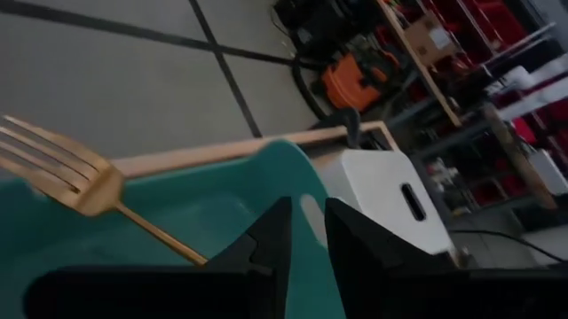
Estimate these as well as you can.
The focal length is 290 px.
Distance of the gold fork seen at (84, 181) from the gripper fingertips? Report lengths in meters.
0.107
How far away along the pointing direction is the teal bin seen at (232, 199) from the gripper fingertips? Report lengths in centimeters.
12.9
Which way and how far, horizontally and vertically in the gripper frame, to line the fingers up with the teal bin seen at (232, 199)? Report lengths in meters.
left by 0.058, then down by 0.062
